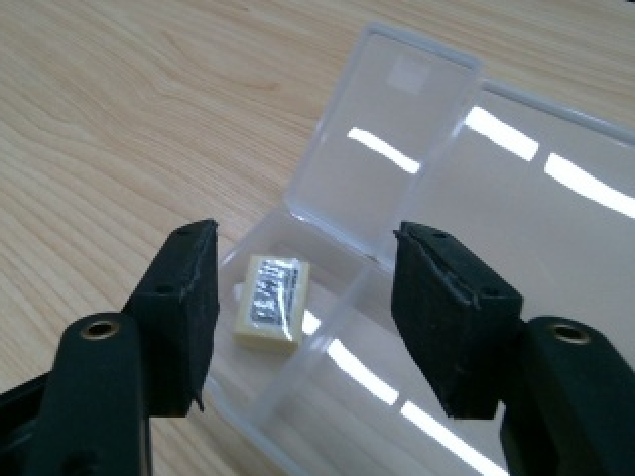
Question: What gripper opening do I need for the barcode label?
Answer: 0.6 inches

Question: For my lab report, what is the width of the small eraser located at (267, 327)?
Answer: 0.9 inches

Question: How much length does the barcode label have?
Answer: 1.0 inches

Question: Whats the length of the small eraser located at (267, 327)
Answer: 1.3 inches

